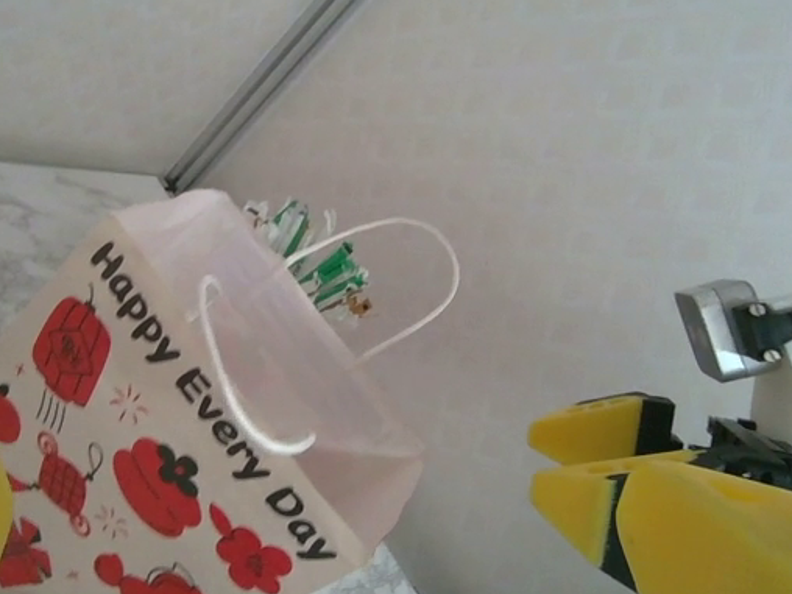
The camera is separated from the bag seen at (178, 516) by 31.8 cm.
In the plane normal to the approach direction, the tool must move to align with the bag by 7.2 cm left and 18.4 cm down.
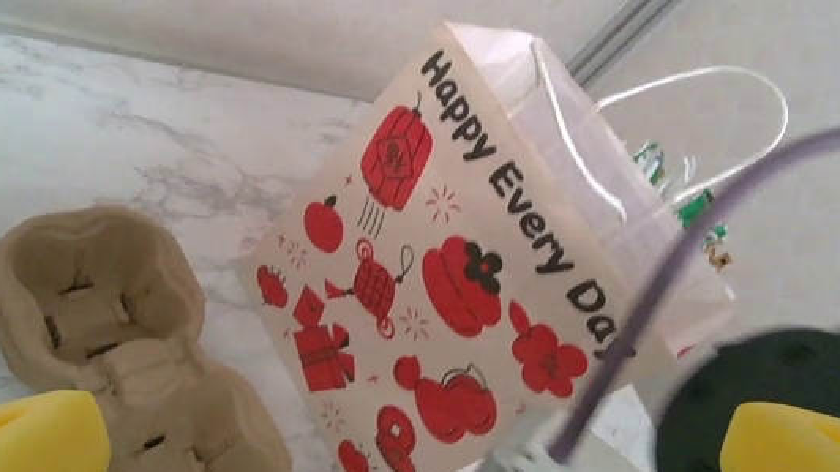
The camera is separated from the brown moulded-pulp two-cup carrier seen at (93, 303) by 38.4 cm.
